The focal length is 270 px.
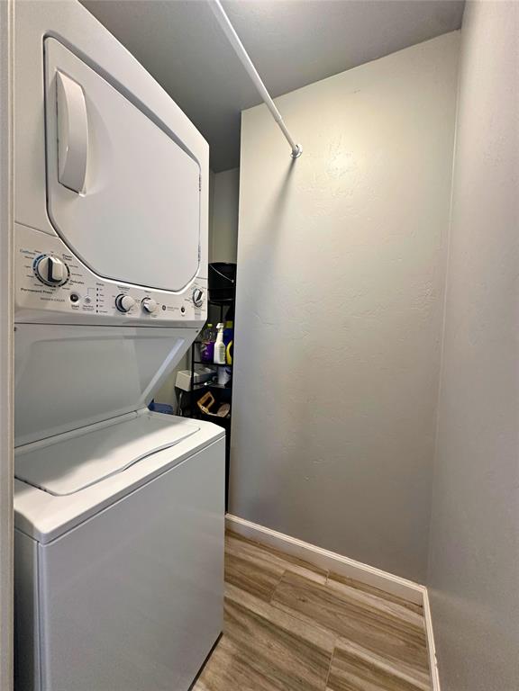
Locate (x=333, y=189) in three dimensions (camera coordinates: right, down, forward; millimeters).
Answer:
(446, -938, 1643)

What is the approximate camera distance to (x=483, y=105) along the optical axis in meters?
0.91

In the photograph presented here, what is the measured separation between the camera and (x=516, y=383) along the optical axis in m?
0.60

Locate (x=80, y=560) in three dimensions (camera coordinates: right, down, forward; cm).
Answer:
(-43, 51, 65)

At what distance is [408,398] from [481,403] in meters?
0.71

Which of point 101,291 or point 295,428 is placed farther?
point 295,428

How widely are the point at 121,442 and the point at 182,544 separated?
0.43 metres

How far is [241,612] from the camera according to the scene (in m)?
1.42

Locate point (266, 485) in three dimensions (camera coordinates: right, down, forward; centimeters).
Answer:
(5, 97, 190)

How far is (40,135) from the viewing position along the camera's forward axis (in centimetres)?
65

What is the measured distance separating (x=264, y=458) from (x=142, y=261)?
1.50 metres

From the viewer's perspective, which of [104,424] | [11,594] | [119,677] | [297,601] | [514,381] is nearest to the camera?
[11,594]

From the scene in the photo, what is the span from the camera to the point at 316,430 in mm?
1730

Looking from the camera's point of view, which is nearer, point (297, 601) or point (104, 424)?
point (104, 424)

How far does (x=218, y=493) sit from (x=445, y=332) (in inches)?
52.2

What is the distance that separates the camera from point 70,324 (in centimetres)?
77

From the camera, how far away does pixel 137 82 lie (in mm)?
896

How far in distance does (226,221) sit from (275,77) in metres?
1.09

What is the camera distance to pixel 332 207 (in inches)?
64.9

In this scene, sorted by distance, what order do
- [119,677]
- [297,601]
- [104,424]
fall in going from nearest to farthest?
1. [119,677]
2. [104,424]
3. [297,601]

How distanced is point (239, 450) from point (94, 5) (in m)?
2.57

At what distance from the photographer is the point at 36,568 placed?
585mm
